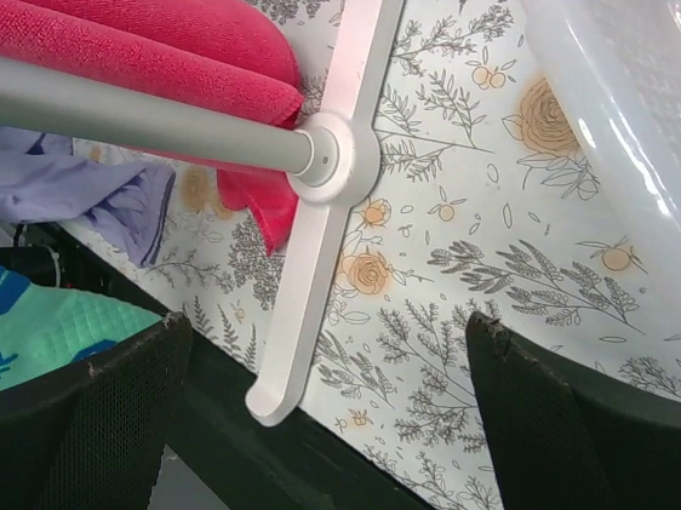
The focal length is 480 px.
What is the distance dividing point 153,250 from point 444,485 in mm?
318

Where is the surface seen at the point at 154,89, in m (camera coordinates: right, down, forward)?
(-0.087, -0.078, 0.221)

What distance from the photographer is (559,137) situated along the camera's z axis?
0.241 meters

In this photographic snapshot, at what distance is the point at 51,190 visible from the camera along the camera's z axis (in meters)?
0.506

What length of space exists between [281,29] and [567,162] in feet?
0.730

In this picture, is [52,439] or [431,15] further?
[431,15]

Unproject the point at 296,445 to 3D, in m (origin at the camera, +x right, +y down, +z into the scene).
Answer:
(-0.033, 0.141, 0.349)

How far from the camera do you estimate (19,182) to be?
51.5 centimetres

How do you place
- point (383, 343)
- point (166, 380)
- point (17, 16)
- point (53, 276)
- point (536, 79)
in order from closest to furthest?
1. point (166, 380)
2. point (17, 16)
3. point (536, 79)
4. point (383, 343)
5. point (53, 276)

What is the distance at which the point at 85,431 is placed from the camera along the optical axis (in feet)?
0.277

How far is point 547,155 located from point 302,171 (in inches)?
5.22

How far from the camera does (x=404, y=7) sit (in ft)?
0.945

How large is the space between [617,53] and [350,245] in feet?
0.625

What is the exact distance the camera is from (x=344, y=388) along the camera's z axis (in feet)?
1.056

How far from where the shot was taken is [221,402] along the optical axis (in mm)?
395

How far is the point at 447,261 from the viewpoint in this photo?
0.907 feet

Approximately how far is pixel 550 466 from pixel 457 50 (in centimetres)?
23.9

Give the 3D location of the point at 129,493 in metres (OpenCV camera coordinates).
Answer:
(-0.047, 0.053, 0.102)

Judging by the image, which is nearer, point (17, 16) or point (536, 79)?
point (17, 16)

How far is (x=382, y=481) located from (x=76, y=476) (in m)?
0.260

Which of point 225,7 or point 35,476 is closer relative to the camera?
point 35,476

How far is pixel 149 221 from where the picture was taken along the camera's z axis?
0.434 meters

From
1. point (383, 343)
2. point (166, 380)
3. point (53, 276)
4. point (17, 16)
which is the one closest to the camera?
point (166, 380)
